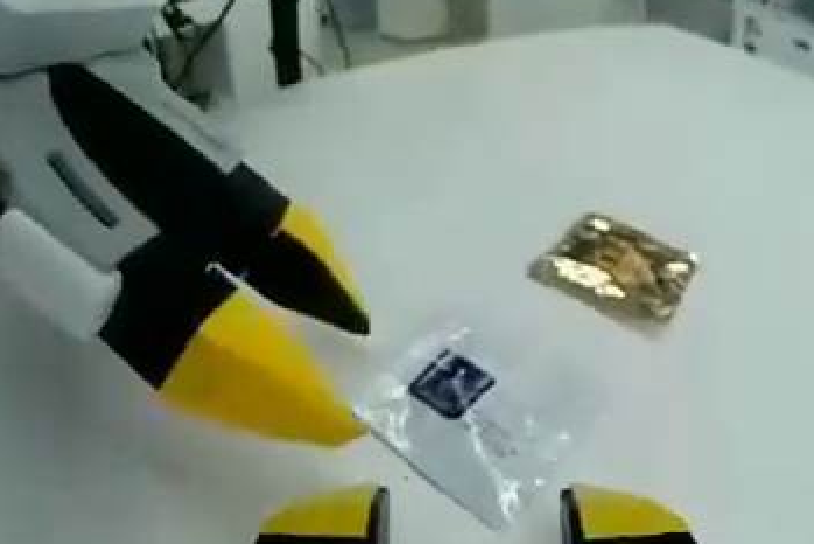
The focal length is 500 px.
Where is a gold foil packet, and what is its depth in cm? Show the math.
Position in the image: (609, 264)
Edges: (559, 243), (681, 297)
Span in pixels = √((681 − 559)² + (297 − 243)²) = 133 px
Real span ≈ 6.1 cm
Distance = focal length × real span / span in pixels = 500 × 6.1 / 133 = 22.9 cm
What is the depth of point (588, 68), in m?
0.48
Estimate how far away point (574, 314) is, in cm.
19.5
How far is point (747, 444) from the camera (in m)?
0.14
